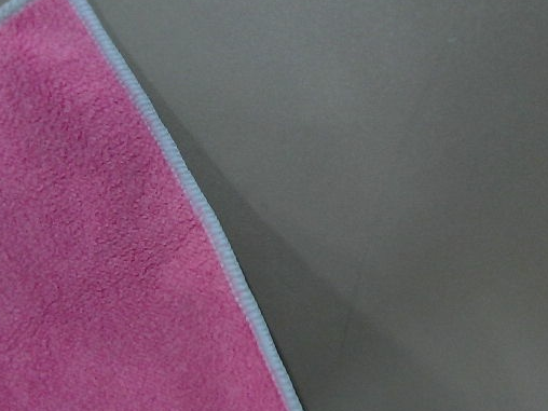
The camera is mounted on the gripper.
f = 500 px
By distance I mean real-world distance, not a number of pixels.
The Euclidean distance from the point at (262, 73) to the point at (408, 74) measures 57 mm.
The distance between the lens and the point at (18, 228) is 211 mm.
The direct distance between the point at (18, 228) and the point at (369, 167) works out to 148 mm.
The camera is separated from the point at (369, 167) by 195 mm.
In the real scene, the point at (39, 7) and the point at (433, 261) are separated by 194 mm, point to point.
